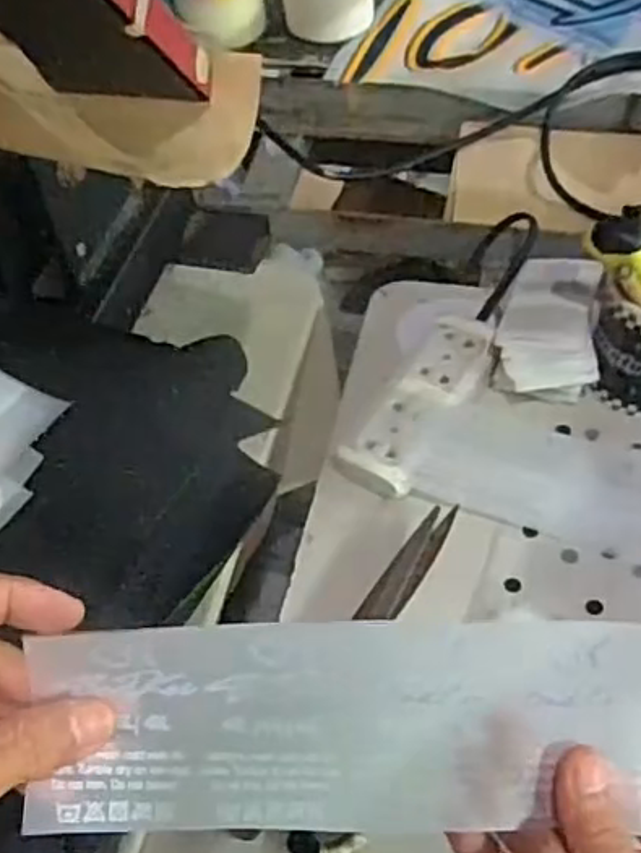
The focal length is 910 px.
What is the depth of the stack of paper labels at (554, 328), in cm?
65.8
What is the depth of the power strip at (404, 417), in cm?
64.9
